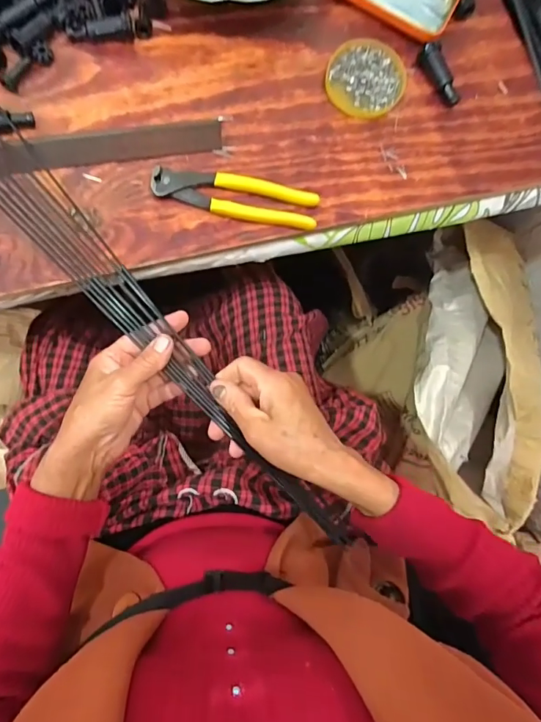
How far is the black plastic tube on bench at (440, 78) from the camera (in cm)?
46.0
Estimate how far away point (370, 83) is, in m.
0.451
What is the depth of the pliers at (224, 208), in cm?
42.9
